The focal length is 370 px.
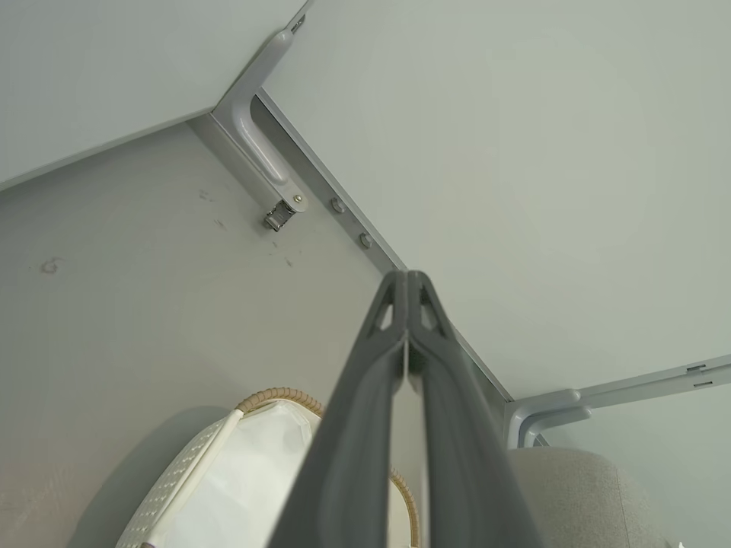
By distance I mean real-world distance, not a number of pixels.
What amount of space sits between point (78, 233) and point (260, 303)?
0.806ft

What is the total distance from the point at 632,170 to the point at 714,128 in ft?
0.37

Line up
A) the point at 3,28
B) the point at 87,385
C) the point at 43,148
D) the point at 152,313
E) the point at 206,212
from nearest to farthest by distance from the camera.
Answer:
the point at 3,28
the point at 43,148
the point at 87,385
the point at 152,313
the point at 206,212

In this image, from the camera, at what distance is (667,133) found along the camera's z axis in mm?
484

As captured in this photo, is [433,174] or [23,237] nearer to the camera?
[23,237]

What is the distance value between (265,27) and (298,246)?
1.164ft

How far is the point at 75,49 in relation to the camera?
0.27m

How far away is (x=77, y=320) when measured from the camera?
16.63 inches

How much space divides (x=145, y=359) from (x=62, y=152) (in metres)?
0.24

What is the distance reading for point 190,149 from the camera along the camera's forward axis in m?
0.61

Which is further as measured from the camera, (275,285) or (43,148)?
(275,285)

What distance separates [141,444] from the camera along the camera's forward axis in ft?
1.39

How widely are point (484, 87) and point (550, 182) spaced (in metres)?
0.19

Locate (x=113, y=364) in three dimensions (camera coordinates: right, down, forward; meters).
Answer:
(-0.281, 0.102, 0.432)

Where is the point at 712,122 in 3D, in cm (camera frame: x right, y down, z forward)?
(48.0, -21.0, 45.5)

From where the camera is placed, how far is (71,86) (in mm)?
304

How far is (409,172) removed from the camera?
2.167ft

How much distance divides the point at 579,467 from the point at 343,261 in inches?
21.96

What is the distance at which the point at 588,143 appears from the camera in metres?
0.53

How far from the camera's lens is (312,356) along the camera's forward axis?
62.9 cm

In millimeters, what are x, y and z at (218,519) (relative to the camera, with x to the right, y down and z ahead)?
(-152, 254, 395)

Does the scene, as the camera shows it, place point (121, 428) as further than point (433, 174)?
No

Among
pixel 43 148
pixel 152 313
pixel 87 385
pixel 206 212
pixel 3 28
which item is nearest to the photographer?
pixel 3 28
